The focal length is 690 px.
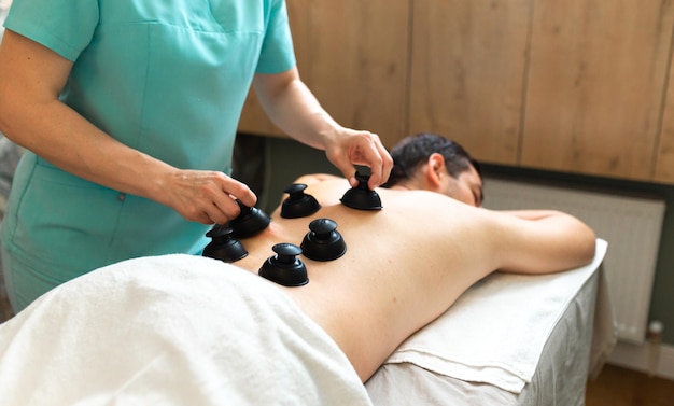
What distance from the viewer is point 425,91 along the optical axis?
239 cm

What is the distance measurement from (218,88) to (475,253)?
0.61 meters

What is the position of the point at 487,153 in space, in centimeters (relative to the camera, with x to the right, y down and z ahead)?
(51, -17, 234)

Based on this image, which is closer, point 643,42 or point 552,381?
point 552,381

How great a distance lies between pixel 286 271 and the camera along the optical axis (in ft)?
3.63

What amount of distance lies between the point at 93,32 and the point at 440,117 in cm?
147

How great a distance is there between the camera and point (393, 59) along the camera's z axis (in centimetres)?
241

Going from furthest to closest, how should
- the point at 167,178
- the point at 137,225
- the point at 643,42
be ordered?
the point at 643,42 → the point at 137,225 → the point at 167,178

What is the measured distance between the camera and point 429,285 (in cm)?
132

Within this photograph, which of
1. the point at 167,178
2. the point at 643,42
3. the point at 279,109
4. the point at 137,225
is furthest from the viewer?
the point at 643,42

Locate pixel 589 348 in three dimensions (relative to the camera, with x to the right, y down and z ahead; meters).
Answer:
(0.62, 0.36, 1.70)

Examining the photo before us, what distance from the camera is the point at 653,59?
2.03 m

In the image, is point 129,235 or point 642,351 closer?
point 129,235

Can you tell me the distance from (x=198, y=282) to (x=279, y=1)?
692 mm

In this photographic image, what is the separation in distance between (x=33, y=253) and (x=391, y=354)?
2.23ft

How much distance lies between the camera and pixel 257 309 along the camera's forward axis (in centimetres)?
95

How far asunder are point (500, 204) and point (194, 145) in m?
1.47

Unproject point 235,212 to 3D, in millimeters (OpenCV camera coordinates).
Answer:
(-166, 16, 1129)

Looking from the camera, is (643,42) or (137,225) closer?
(137,225)

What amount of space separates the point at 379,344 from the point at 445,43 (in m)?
1.39

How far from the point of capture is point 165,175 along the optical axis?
1099 millimetres

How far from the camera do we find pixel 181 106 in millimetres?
1242

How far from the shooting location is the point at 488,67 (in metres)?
2.26
